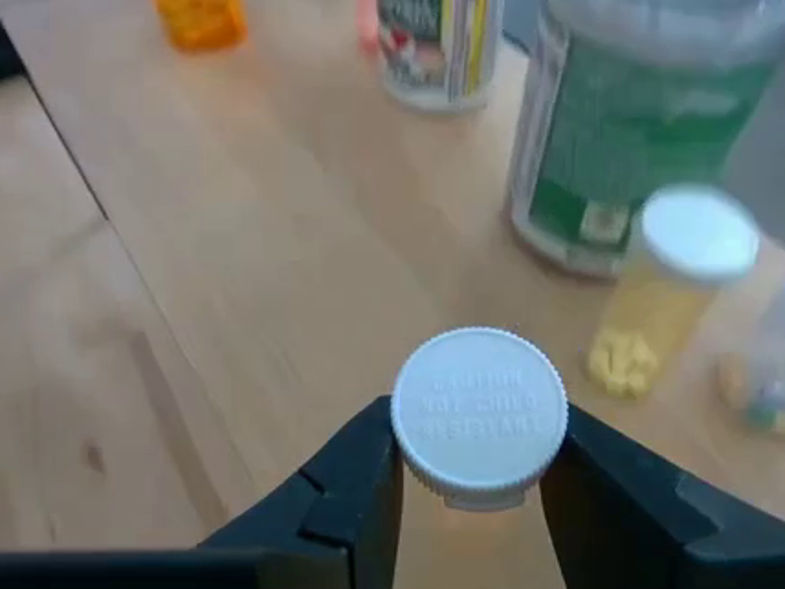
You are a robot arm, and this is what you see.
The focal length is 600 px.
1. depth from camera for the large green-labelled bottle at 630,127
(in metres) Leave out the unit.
0.148
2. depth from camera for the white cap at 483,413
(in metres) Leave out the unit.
0.087
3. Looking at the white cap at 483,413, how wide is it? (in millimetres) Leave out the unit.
26
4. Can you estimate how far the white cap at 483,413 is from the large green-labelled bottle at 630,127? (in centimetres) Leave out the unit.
9.7
